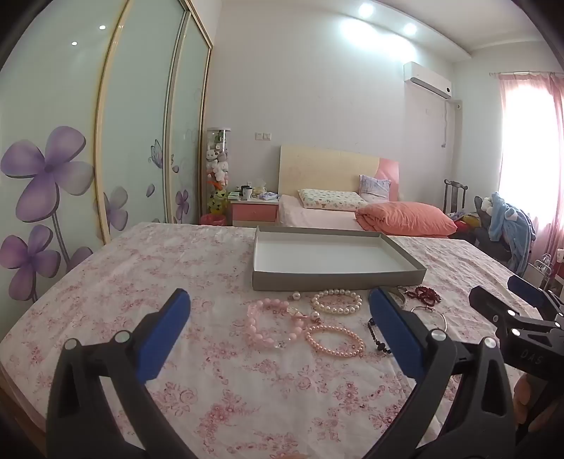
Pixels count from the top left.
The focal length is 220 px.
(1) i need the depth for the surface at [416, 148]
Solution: approximately 2.37 m
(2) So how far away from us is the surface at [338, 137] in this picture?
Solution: approximately 2.28 m
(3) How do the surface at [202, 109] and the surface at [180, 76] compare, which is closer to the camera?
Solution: the surface at [180, 76]
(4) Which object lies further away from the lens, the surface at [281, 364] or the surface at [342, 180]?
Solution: the surface at [342, 180]
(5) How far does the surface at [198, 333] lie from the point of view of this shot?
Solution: approximately 0.23 m
